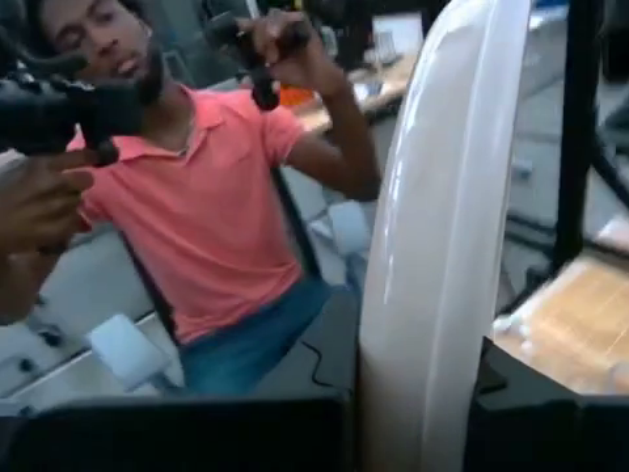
Q: The surface at <190, 342> vs the surface at <485, 224>: is the first one farther from the camera?
a: Yes
b: No
A: a
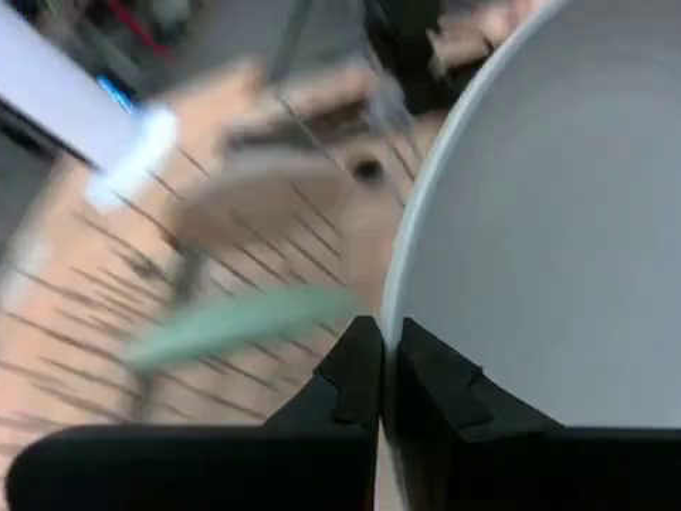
Q: The surface at <37, 365> vs the surface at <199, 368>: is the first one farther from the camera?
a: Yes
b: No
A: a
